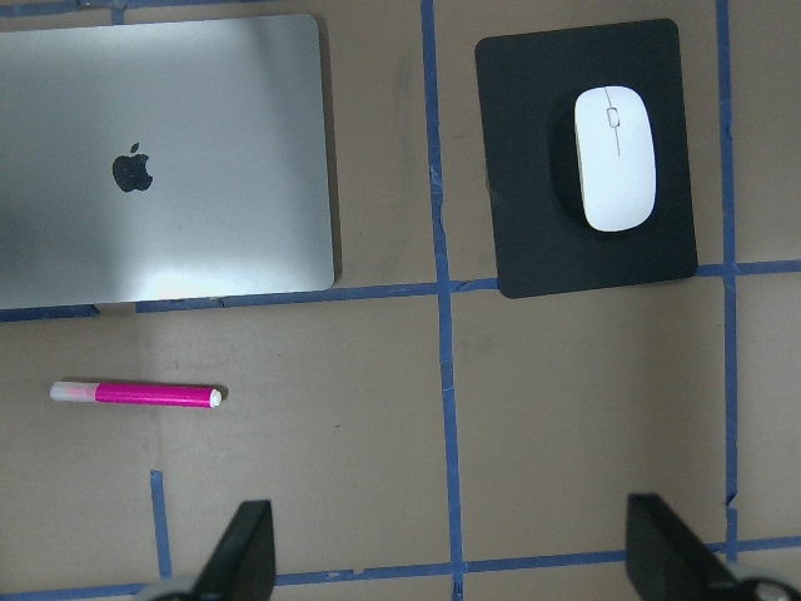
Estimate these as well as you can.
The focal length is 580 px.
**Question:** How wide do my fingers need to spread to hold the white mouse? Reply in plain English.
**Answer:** It's about 2.3 inches across.

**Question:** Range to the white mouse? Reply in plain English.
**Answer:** That's 17.2 inches.

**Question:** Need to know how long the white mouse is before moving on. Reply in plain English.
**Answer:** My estimate is 4.3 inches.

